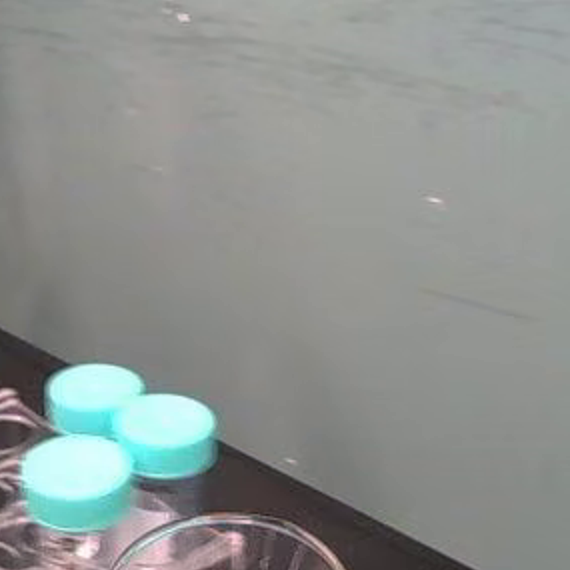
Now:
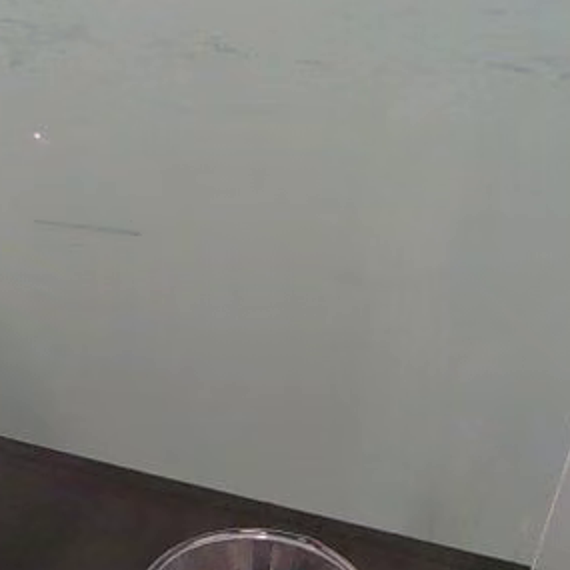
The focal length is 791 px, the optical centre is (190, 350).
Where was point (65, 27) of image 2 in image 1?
[494, 92]
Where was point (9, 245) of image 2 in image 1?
[377, 305]
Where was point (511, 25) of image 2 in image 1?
out of view
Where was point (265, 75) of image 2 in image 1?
out of view
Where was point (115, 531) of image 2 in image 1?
out of view
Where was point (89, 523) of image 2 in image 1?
out of view
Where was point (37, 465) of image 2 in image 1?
out of view
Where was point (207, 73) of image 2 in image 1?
out of view
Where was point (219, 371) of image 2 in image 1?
out of view
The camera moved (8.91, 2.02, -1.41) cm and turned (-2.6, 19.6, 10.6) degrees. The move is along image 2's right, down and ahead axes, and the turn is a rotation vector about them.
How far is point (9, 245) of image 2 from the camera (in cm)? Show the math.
In image 1: (377, 305)
Lens distortion: small
Without the rotation = (377, 305) rotated by (2.6, -19.6, -10.6) degrees = (90, 262)
Parallax in x = 90 - 9 = 81 px
Pixels from centre = 90 - 190 = -100 px
Depth = (focal length * move right - pixels from centre * move ahead) / parallax = (791 * 8.91 - (-100) * (-1.41)) / 81 = (7047.81 - 141) / 81 = 6906.81 / 81 = 85.3 cm
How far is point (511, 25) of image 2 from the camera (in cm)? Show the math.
In image 1: out of view, so can't triangulate
Estimated depth ≈ 57.0 cm
